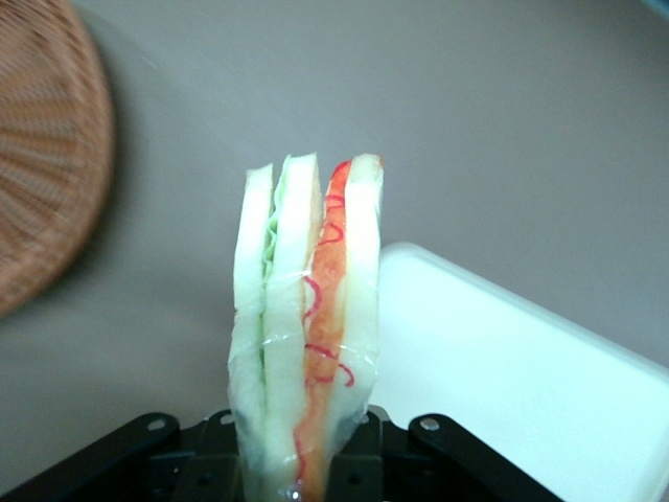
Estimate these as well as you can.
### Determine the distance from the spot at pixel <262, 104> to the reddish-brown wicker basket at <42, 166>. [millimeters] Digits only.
180

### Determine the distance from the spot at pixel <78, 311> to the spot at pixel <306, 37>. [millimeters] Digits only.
300

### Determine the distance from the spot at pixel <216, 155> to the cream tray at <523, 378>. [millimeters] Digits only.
350

